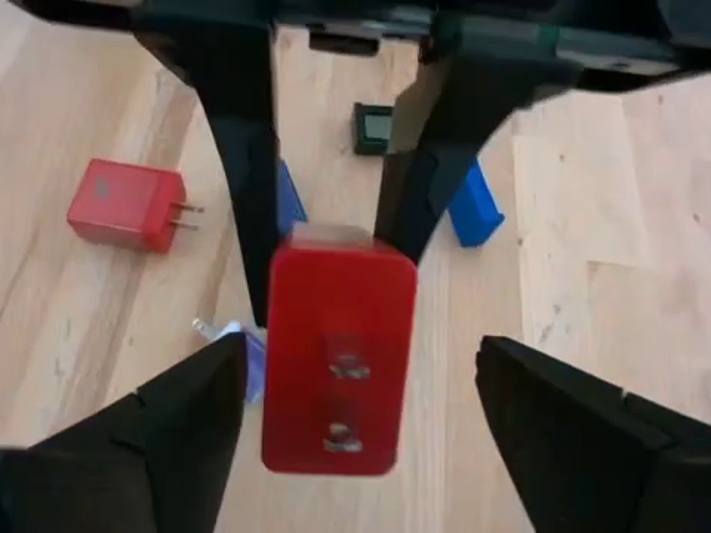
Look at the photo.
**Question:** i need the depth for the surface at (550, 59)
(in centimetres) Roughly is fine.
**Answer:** 10 cm

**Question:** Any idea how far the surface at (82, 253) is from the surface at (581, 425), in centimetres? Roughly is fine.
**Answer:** 28 cm

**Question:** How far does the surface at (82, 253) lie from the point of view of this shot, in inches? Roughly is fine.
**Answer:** 11 in

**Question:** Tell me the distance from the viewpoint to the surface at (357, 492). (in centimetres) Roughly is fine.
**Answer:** 24 cm

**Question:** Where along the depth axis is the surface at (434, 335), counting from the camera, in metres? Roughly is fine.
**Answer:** 0.29 m

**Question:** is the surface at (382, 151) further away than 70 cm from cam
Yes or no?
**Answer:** no

